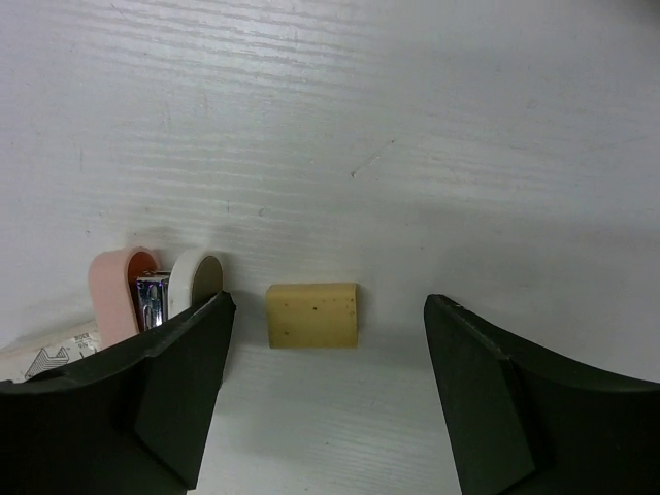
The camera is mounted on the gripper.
Question: If the picture were rotated 270 degrees clockwise, would the tan eraser block located at [311, 316] appear above or below the white sleeved eraser?
Answer: above

Question: To push the tan eraser block located at [311, 316] toward the white sleeved eraser, should I put my hand on the left or right side of the tan eraser block located at [311, 316], as seen from the camera?
Answer: right

